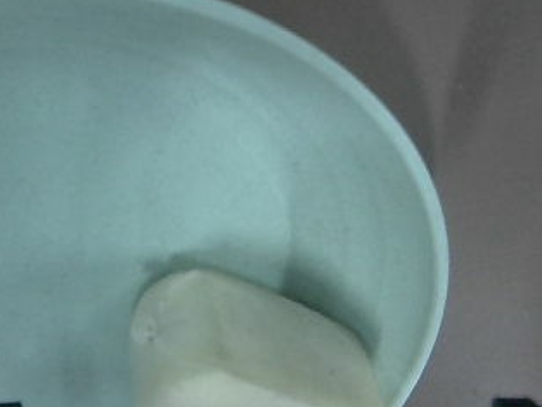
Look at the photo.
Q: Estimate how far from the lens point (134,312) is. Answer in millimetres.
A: 192 millimetres
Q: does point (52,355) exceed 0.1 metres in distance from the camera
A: Yes
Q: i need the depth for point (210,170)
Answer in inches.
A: 7.0 inches
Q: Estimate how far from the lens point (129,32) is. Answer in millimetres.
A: 140 millimetres
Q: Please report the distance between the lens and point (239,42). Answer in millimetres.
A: 139 millimetres
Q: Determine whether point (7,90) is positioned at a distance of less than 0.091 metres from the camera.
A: No
